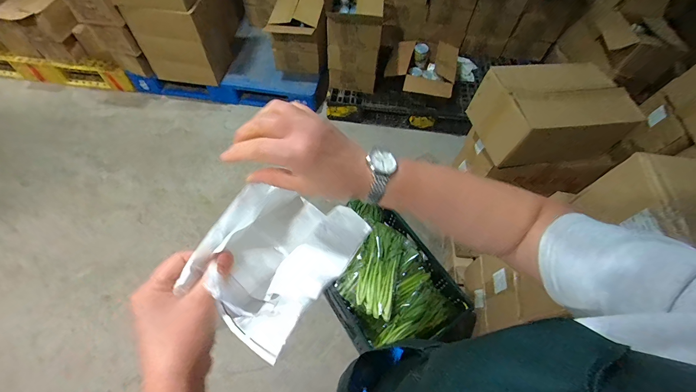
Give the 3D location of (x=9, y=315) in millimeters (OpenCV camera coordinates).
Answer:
(-1439, 506, 1280)

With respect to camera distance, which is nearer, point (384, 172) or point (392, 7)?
point (384, 172)

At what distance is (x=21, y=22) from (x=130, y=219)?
1.39 meters

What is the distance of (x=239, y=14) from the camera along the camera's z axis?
2.30 m

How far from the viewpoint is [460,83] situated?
85.23 inches

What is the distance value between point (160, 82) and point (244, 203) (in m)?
2.29

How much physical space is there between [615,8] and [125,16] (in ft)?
7.88

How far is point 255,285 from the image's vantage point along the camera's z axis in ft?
0.99

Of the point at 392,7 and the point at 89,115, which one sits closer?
the point at 89,115

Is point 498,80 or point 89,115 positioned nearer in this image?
point 498,80

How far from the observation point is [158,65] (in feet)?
6.25

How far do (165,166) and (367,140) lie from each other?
1.26m

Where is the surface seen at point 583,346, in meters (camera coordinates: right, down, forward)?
(0.164, 0.105, 0.210)

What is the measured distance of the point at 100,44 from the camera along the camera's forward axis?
5.889 ft

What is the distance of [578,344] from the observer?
21.2 centimetres

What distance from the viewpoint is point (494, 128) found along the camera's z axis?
1.36 meters

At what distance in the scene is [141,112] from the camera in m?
2.11

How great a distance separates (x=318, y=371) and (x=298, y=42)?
1.80m

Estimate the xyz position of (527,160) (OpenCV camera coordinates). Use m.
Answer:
(0.659, -0.131, 1.105)

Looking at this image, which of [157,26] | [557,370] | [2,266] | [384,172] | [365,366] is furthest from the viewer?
[157,26]

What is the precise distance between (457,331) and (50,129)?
275.2 cm

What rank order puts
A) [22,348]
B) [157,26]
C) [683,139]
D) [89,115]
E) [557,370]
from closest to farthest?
[557,370] → [683,139] → [22,348] → [157,26] → [89,115]

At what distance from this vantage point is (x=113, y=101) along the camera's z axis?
2.20 m
